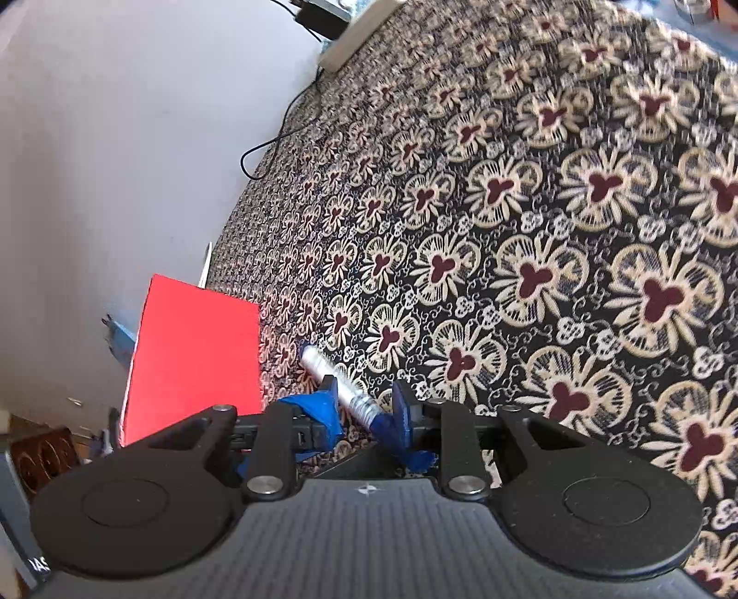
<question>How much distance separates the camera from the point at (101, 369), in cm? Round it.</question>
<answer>About 103 cm</answer>
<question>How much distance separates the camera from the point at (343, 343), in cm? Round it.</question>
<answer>About 23 cm</answer>
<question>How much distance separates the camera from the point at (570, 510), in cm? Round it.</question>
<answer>About 4 cm</answer>
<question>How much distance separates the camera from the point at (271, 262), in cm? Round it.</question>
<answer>About 40 cm</answer>
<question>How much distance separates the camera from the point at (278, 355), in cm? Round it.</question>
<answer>About 31 cm</answer>
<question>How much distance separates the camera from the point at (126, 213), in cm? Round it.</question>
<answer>About 65 cm</answer>
